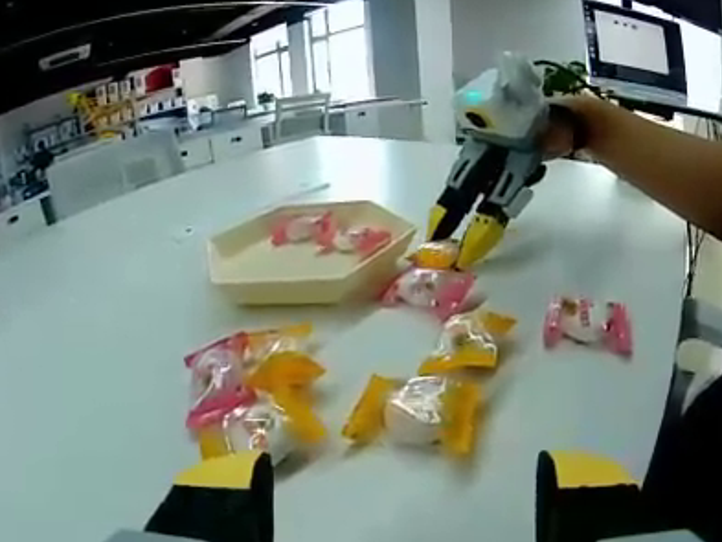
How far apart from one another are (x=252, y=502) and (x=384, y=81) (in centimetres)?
444.7

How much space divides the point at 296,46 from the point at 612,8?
5.879m

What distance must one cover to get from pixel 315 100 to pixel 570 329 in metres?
2.800

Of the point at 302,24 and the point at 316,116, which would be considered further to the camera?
the point at 302,24

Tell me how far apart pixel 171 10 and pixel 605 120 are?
554.2cm

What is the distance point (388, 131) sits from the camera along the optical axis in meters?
3.550

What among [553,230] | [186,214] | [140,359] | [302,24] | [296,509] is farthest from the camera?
[302,24]

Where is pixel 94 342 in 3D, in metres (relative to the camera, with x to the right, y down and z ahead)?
(-0.257, 0.067, 0.303)

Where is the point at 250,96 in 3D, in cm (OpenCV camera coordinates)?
(-197.4, -298.7, 607.0)

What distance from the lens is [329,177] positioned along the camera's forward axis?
74.5cm

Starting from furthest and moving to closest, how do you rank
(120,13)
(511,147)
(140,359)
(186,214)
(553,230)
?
(120,13) → (186,214) → (553,230) → (511,147) → (140,359)

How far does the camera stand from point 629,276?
0.301m

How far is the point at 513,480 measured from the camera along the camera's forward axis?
0.513ft

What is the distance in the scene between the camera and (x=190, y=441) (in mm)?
201

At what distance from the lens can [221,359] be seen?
238 mm

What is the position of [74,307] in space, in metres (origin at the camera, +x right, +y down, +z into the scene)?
(-0.346, 0.044, 0.370)

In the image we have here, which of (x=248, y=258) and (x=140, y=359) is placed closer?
(x=140, y=359)

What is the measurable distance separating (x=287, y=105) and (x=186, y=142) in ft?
2.560

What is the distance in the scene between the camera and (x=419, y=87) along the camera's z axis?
3680 millimetres

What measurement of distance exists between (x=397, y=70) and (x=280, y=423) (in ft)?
13.964

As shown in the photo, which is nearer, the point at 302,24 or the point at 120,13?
the point at 120,13

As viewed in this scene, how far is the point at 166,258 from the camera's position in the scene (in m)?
0.467

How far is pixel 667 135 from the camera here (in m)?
0.282
